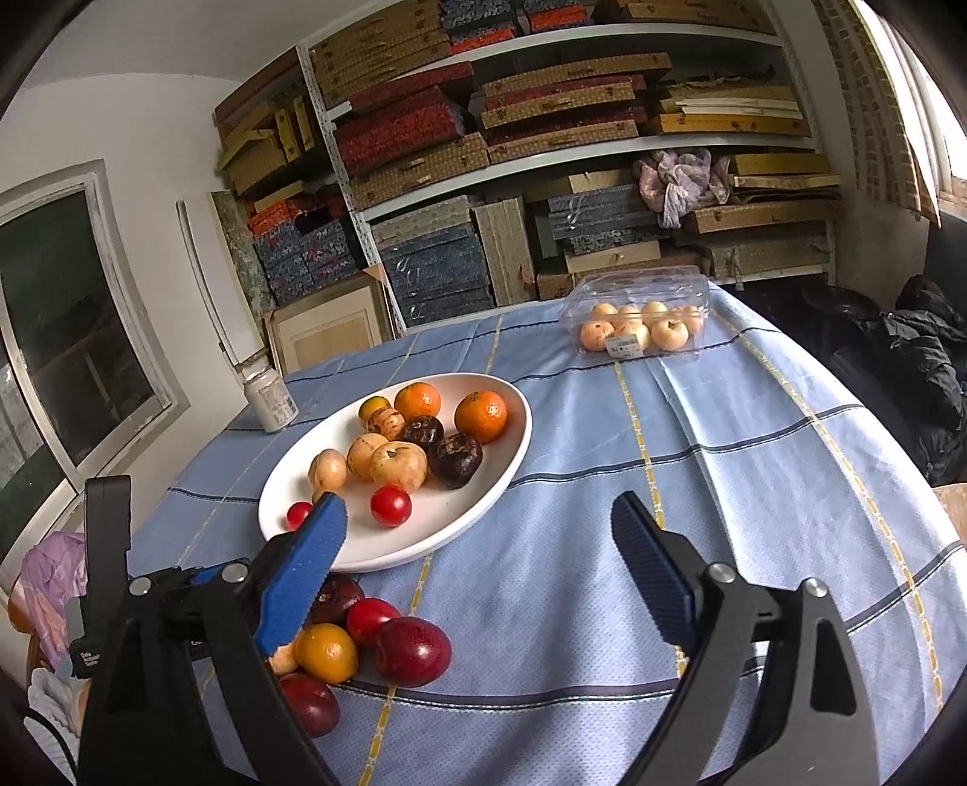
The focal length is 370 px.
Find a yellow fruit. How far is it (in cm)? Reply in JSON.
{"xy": [327, 653], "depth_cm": 15.6}
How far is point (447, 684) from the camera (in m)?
0.155
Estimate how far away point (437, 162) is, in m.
1.101
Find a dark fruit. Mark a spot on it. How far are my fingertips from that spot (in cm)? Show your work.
Where the fingertips would meet: pixel (481, 500), depth ≈ 12.9 cm
Dark fruit: pixel (454, 457), depth ≈ 28.2 cm
Ahead = object depth - fingertip depth = 28.2 - 12.9 = 15.3 cm
Right of the fingertips ≈ -1.9 cm
Down from the fingertips ≈ 0.9 cm
Straight-line distance = √(ahead² + right² + down²) = √(15.3² + (-1.9)² + 0.9²) = 15.4 cm
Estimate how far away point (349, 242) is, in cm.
138.6
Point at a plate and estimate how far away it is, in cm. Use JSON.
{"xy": [441, 511], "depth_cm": 26.3}
